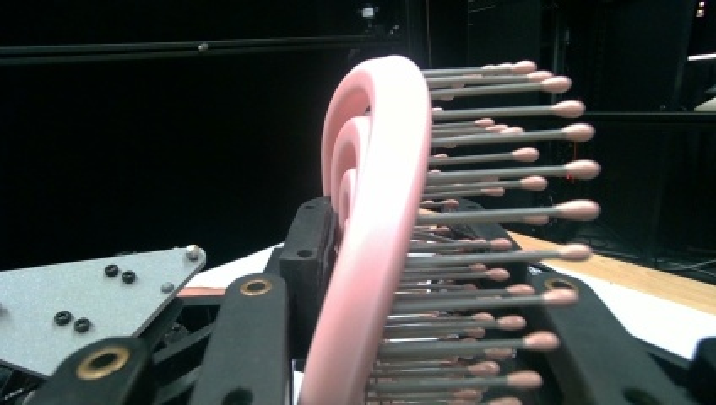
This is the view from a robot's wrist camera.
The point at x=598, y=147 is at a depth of 1.63 metres.
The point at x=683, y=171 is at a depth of 1.41 metres.
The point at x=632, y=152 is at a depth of 1.48 metres.
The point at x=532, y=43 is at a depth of 1.36 metres.
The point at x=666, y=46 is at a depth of 1.24 metres.
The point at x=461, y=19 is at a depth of 1.35 metres.
